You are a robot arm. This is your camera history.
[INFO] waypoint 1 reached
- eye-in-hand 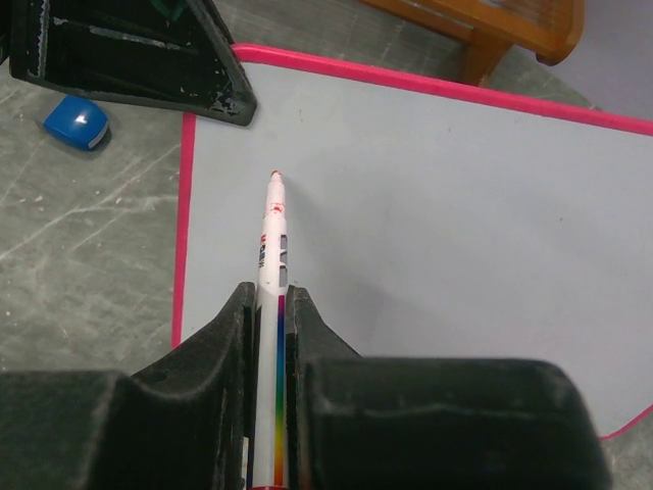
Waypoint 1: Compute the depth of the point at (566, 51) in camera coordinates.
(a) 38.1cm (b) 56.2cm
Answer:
a
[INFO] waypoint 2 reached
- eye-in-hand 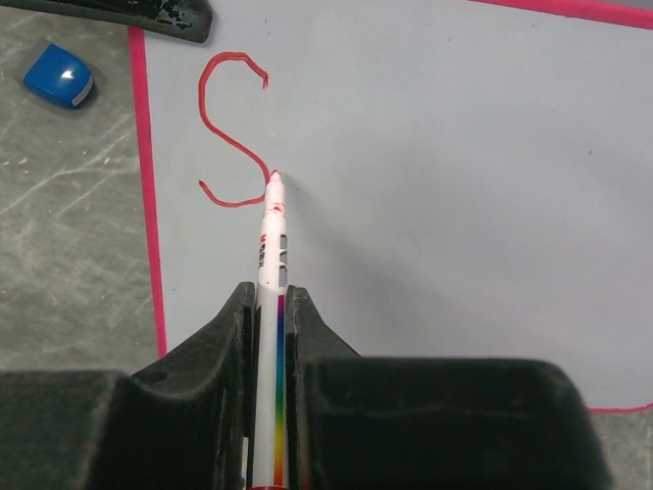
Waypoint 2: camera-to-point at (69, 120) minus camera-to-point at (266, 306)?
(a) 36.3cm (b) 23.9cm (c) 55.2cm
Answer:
b
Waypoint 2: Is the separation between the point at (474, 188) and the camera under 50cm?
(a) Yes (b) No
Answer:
a
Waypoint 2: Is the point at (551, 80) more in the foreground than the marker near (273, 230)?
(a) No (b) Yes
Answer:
a
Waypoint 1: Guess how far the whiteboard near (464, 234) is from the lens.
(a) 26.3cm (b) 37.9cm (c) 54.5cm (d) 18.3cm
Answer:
a
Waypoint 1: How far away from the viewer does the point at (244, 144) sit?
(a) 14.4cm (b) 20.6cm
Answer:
b
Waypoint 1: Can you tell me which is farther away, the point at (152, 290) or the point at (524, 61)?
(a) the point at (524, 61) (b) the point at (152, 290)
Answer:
a
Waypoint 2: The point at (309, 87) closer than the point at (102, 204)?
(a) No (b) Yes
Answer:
b
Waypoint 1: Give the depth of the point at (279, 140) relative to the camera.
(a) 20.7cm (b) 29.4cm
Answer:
a
